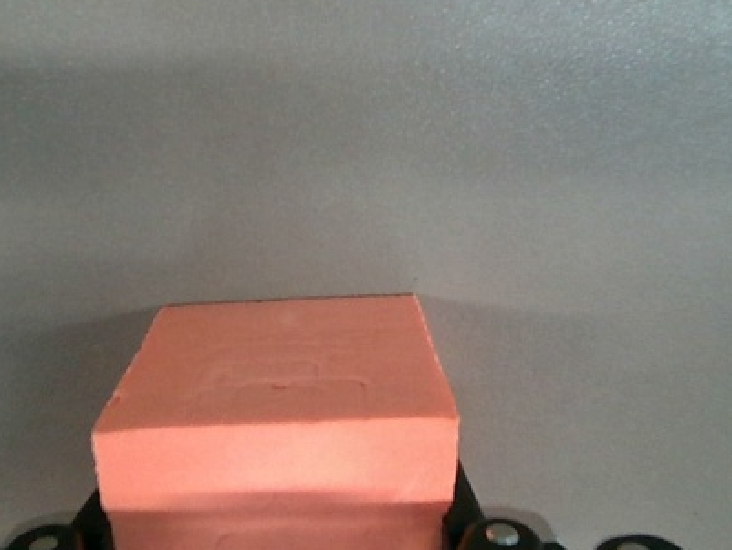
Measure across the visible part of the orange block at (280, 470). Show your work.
True size ≈ 6.0 cm
Edges: (97, 470), (455, 470)
Size in the image = 455 − 97 = 358 px
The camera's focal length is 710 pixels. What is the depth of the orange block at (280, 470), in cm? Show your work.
Distance from the camera = focal length × true size ÷ size in the image = 710 × 6.0 ÷ 358 = 11.9 cm
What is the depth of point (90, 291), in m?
0.171
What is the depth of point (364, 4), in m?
0.159
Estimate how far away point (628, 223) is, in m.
0.171
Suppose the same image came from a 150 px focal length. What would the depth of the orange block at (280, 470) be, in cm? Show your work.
Distance from the camera = focal length × true size ÷ size in the image = 150 × 6.0 ÷ 358 = 2.5 cm
